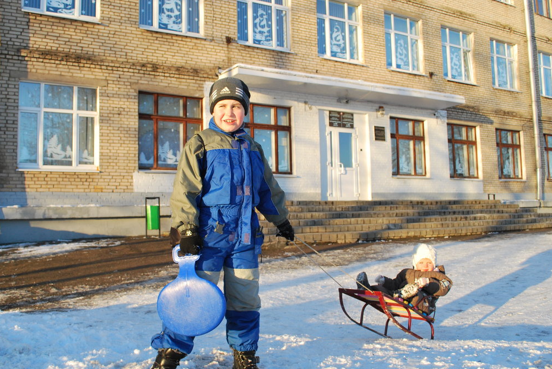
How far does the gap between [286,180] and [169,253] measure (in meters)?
4.94

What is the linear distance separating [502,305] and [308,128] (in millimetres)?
8460

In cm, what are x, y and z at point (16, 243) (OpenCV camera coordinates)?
(-513, 117, 880)

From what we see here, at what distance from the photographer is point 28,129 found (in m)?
9.49

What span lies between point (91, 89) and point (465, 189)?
11981 millimetres

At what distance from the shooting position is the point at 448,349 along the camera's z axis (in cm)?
318

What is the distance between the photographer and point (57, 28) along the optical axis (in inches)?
385

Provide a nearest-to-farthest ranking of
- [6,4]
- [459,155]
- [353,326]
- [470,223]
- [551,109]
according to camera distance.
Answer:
[353,326] → [6,4] → [470,223] → [459,155] → [551,109]

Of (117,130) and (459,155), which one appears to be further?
(459,155)

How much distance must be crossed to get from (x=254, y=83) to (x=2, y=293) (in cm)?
793

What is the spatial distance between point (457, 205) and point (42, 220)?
36.3ft

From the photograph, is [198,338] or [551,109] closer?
[198,338]

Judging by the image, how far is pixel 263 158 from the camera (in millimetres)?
2887

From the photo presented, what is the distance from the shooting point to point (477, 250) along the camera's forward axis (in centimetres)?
837

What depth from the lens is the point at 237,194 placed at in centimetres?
263

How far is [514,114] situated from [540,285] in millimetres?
13315

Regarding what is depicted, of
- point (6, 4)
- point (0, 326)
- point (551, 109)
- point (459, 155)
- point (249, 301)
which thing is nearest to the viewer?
point (249, 301)

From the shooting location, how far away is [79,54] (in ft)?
32.6

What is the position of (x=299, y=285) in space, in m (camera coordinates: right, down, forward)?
(0.29, 1.26, 5.64)

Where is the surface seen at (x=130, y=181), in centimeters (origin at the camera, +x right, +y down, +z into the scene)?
(-331, -7, 1020)

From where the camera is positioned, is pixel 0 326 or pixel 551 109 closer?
pixel 0 326

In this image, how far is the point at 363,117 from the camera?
13.8m

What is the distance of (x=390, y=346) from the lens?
329 cm
